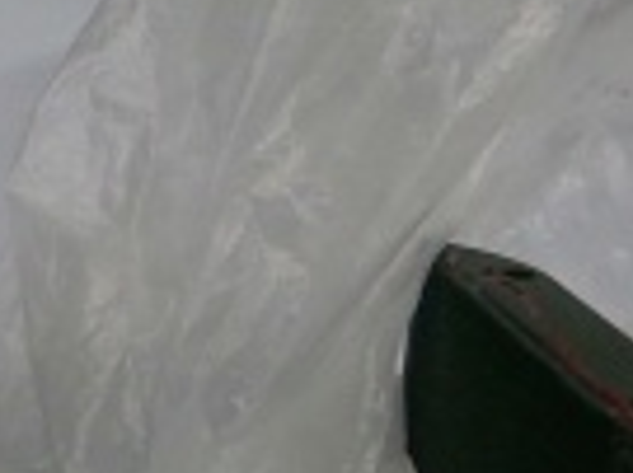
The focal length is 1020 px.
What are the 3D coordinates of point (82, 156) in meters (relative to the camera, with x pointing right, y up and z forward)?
(-0.030, 0.010, 0.128)

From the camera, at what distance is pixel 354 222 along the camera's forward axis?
0.122 m

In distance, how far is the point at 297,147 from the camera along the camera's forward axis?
0.426ft

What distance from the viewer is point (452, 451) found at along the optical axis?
3.82 inches

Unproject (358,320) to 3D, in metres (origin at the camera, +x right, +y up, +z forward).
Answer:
(0.004, -0.009, 0.112)

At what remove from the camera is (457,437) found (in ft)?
0.314

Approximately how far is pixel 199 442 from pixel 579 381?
0.118 ft

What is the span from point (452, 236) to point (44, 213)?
0.049 metres

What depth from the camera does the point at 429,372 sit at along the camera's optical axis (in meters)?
0.102

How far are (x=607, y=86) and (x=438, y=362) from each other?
0.087m

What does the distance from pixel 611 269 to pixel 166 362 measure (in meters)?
0.060

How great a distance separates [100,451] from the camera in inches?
3.74

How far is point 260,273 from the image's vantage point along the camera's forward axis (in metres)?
0.116

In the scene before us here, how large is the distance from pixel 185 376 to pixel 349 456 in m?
0.018

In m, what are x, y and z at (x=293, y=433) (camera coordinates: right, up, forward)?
(-0.003, -0.019, 0.102)

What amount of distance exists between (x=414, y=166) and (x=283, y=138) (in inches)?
0.65

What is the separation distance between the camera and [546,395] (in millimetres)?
83

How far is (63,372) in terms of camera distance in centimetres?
10.1
